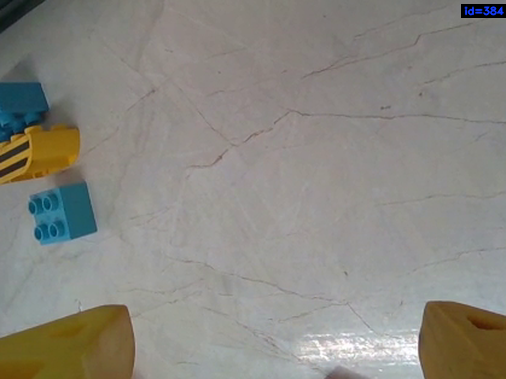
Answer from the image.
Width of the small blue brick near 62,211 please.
0.037 metres
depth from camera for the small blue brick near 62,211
0.273 metres
